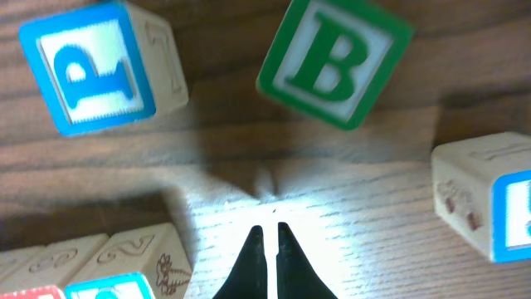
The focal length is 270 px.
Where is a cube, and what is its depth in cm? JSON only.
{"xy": [482, 165], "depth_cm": 8.3}
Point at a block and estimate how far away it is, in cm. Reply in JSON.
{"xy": [100, 49], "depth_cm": 6.8}
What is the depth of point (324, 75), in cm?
6.9
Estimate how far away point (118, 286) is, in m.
0.089
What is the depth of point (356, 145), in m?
0.105
